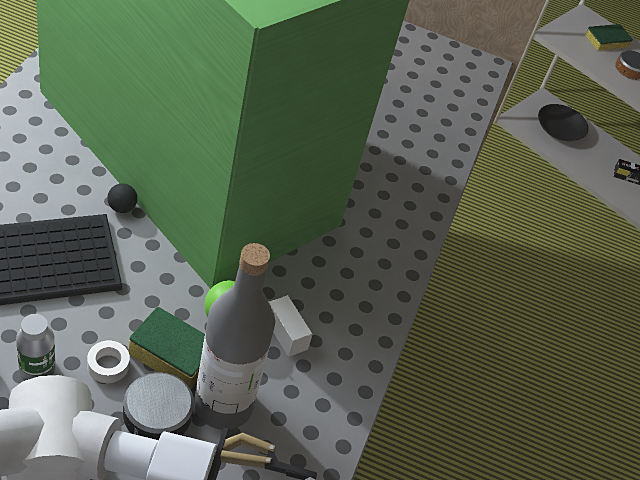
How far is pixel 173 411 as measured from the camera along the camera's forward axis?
1159 millimetres

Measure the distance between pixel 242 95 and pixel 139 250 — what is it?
0.377 m

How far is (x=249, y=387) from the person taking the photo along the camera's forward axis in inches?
44.61

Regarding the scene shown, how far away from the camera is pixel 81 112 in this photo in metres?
1.429

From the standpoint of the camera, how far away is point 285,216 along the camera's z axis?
131.7cm

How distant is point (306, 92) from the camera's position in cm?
113.6

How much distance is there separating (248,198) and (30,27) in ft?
5.755

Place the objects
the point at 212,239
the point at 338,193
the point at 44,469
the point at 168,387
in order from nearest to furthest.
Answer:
the point at 44,469 → the point at 168,387 → the point at 212,239 → the point at 338,193

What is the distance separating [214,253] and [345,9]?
1.258 feet

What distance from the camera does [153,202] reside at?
4.466 feet

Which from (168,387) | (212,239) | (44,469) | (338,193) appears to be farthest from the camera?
(338,193)

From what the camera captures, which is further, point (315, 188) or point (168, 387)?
point (315, 188)

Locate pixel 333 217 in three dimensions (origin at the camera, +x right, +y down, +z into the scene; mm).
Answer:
(20, -33, 1419)

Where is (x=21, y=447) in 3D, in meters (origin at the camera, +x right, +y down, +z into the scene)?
(-0.312, 0.217, 1.002)

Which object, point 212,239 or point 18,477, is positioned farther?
point 212,239

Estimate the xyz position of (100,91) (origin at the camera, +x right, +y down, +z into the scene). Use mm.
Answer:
(-309, -209, 1348)

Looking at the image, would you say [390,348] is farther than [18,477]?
Yes

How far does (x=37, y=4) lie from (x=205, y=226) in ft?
1.428

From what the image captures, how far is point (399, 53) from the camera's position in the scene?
69.24 inches

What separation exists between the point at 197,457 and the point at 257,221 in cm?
35.7

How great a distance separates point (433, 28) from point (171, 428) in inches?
39.30

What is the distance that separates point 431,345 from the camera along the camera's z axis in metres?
2.250

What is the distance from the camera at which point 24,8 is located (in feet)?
9.065
